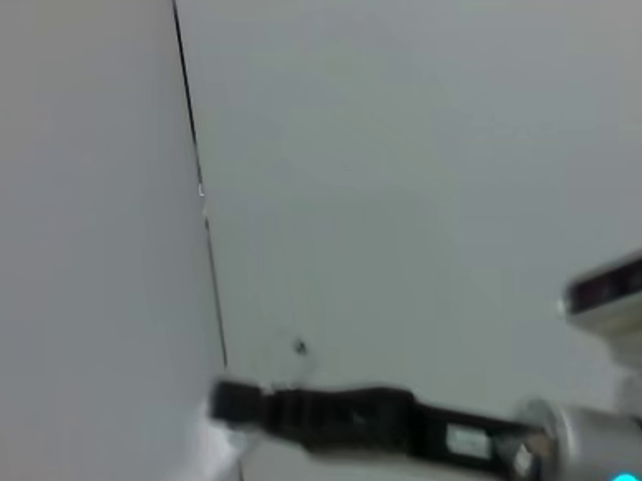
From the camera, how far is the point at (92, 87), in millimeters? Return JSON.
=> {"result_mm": 783}
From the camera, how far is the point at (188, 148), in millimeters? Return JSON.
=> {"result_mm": 916}
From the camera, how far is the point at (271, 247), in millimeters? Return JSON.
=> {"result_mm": 898}
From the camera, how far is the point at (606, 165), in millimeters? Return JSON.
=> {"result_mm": 802}
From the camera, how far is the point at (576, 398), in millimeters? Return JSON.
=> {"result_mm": 809}
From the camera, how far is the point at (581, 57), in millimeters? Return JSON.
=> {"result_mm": 808}
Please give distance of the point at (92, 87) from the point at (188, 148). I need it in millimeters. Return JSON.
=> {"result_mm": 149}
